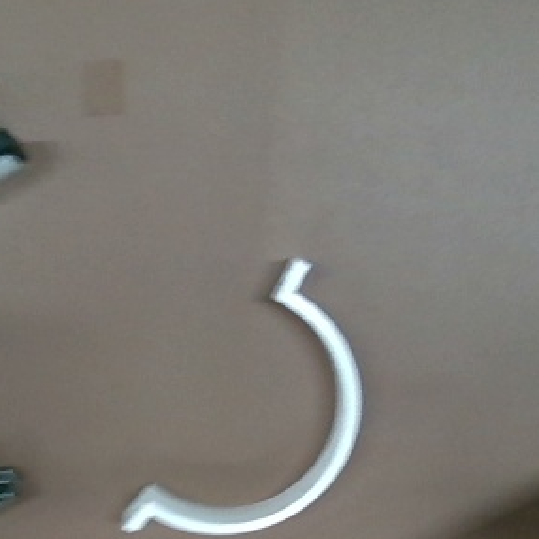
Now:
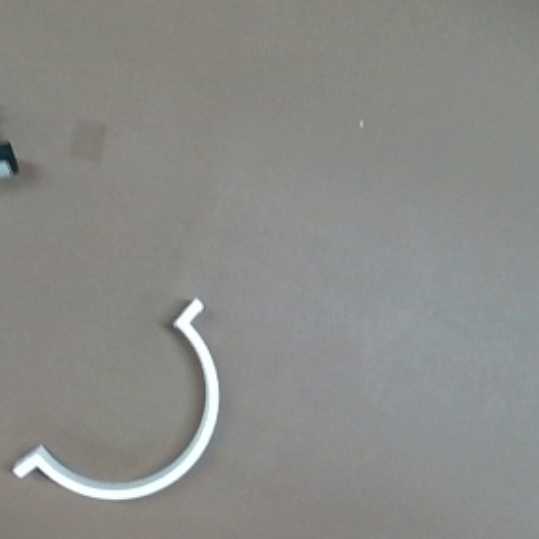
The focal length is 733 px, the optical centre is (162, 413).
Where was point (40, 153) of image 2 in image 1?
[48, 125]
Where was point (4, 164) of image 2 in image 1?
[7, 158]
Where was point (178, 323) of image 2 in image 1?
[279, 295]
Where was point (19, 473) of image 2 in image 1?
[132, 529]
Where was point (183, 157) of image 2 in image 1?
[232, 71]
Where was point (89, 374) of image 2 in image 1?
[185, 385]
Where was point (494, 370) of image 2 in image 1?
out of view
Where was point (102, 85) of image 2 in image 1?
[101, 8]
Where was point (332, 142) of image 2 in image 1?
out of view
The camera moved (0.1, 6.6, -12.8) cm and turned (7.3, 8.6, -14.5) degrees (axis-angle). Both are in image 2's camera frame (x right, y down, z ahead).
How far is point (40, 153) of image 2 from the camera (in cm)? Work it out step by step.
Match in image 1: (48, 125)
Lens distortion: small
Without the rotation = (48, 125) rotated by (-7.3, -8.6, 14.5) degrees = (5, 189)
Disparity in y = 189 - 153 = 36 px
Pixels from centre = 189 - 413 = -224 px
Depth = (focal length * move down - pixels from centre * move ahead) / disparity = (733 * 6.6 - (-224) * (-12.8)) / 36 = (4837.8 - 2867.2) / 36 = 1970.6 / 36 = 54.7 cm
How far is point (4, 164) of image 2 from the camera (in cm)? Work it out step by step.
Match in image 1: (7, 158)
Lens distortion: small
Without the rotation = (7, 158) rotated by (-7.3, -8.6, 14.5) degrees = (-45, 207)
Disparity in x = -45 - 4 = -49 px
Pixels from centre = -45 - 162 = -207 px
Depth = (focal length * move right - pixels from centre * move ahead) / disparity = (733 * 0.1 - (-207) * (-12.8)) / (-49) = (73.3 - 2649.6) / (-49) = -2576.3 / (-49) = 52.6 cm
